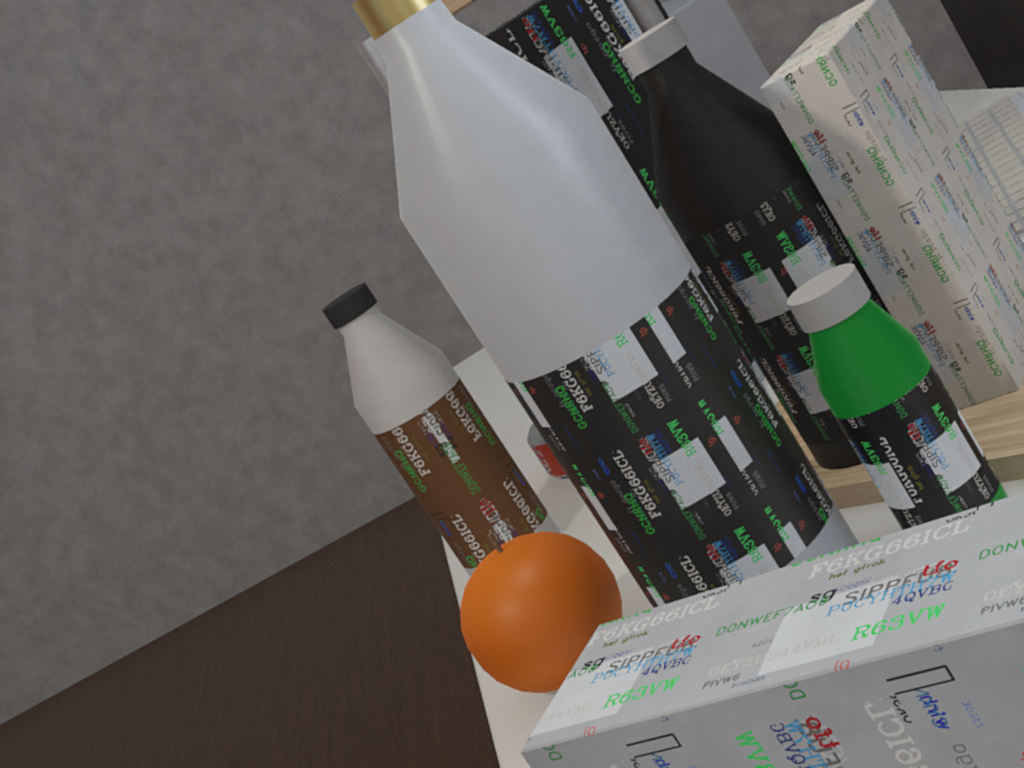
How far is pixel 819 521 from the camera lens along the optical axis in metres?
0.610

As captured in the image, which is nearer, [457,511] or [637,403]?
[637,403]

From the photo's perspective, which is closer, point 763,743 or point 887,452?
point 763,743

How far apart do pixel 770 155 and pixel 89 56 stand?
3.781m

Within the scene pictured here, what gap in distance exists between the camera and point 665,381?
0.581 m

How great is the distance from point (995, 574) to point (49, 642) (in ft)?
15.402

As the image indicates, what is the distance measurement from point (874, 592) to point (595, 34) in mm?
552

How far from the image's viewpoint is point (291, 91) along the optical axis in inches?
161.90

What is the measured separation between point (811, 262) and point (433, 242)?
0.652 feet

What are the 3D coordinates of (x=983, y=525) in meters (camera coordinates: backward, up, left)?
(-0.476, -0.044, -0.147)

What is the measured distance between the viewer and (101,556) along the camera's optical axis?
4.667 meters

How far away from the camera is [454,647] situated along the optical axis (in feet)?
10.373

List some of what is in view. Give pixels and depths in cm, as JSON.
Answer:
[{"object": "bottle", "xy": [745, 220], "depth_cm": 68.8}]

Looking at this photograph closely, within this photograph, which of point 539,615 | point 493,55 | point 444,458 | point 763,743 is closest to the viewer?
point 763,743

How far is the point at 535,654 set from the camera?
0.686 metres

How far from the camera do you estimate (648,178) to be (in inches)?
36.79

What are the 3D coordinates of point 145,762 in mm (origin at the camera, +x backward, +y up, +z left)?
(-3679, -913, 884)

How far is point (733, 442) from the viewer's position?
59.1 centimetres
